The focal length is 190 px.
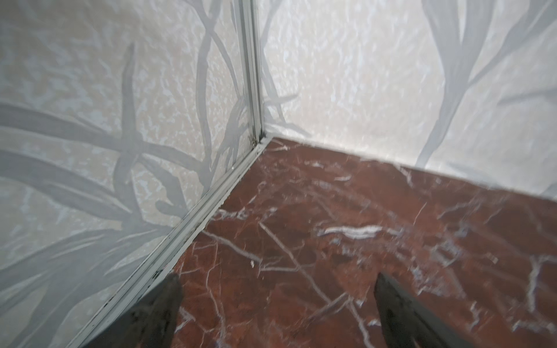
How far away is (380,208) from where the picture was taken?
0.33 meters

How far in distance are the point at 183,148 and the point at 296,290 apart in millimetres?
279

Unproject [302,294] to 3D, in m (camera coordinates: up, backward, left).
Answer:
(-0.139, -0.240, -0.031)

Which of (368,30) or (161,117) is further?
(368,30)

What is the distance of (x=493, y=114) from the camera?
332 millimetres

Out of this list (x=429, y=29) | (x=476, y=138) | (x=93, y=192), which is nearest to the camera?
(x=93, y=192)

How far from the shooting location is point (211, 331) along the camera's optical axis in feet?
0.70

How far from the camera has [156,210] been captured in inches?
12.77

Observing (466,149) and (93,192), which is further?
(466,149)

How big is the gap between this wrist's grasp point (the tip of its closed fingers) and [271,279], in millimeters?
177

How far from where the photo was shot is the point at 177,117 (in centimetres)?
31.9

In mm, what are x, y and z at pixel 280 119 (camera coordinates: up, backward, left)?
(131, -507, -7)

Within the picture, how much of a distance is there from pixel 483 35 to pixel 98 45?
19.87 inches

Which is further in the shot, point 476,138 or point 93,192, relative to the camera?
point 476,138

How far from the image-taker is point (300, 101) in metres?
0.46

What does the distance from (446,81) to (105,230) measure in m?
0.57

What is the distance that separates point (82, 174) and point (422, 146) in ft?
1.83

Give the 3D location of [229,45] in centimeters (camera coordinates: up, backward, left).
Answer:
(23.6, -38.5, 9.5)

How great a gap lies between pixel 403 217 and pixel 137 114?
41.9 cm

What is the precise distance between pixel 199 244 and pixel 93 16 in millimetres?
274

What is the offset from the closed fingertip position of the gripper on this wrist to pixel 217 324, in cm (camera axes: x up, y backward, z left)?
(-10.9, -12.5, 6.7)

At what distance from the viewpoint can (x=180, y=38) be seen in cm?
29.1

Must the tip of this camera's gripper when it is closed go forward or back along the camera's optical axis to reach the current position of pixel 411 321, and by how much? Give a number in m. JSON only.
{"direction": "back", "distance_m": 0.026}

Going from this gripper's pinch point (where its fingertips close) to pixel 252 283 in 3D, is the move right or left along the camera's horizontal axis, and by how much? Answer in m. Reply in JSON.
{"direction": "left", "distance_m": 0.031}

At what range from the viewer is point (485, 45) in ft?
0.96

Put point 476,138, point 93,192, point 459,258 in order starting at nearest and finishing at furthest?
1. point 93,192
2. point 459,258
3. point 476,138

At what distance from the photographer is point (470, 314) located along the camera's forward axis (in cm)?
22.1
